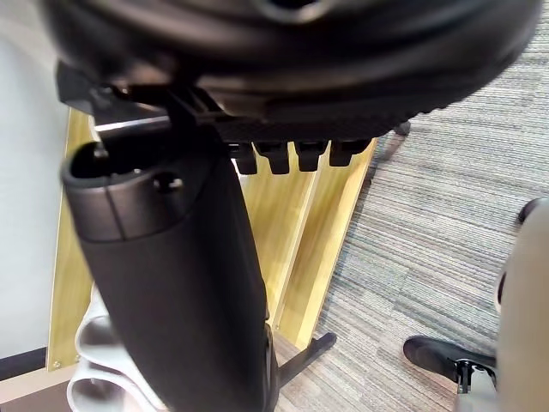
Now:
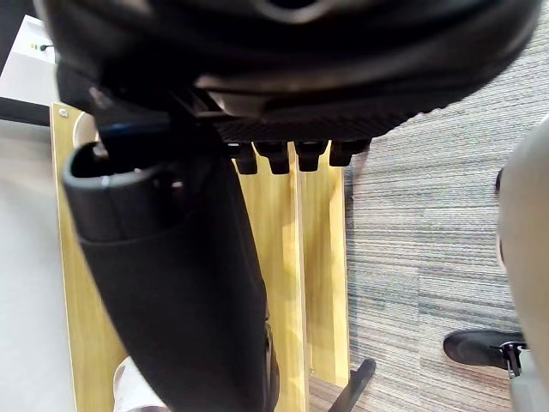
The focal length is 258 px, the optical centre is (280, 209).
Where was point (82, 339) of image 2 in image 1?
[73, 236]
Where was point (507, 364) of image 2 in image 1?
[458, 378]
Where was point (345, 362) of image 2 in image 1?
[310, 329]
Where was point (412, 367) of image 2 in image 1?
[368, 353]
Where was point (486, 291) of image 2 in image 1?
[465, 310]
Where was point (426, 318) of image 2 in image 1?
[398, 315]
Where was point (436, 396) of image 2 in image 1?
[380, 383]
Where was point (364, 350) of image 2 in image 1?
[330, 324]
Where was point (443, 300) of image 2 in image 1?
[421, 305]
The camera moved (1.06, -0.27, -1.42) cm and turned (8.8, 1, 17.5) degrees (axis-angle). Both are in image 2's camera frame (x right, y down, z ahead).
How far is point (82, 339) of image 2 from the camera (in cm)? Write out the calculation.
In image 1: (73, 236)
Lens distortion: small
With the camera's turn undone = (73, 236) rotated by (-8.8, -1, -17.5) degrees = (80, 344)
Shift in y = 344 - 339 = 5 px, too small to triangulate
Depth by eye ≈ 34.1 cm
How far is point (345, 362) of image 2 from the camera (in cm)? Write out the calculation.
In image 1: (310, 329)
Lens distortion: small
With the camera's turn undone = (310, 329) rotated by (-8.8, -1, -17.5) degrees = (352, 364)
Shift in x = 352 - 345 = 7 px, too small to triangulate
Depth by eye ≈ 59.0 cm
